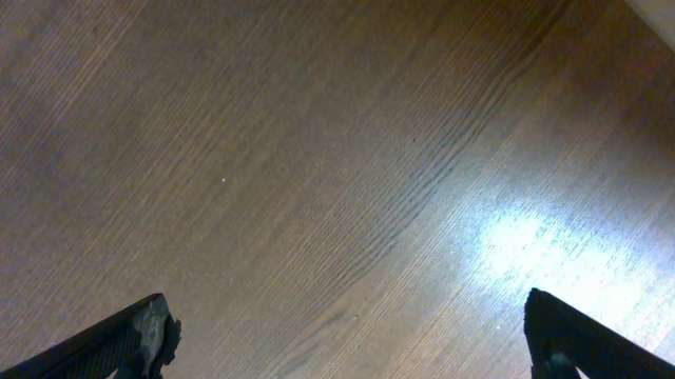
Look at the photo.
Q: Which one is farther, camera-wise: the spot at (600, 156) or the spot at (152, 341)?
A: It would be the spot at (600, 156).
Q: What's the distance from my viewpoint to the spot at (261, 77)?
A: The spot at (261, 77) sits about 0.273 meters away.
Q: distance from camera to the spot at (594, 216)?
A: Estimated at 0.317 meters.
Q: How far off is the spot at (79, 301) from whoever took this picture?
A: About 0.272 meters.
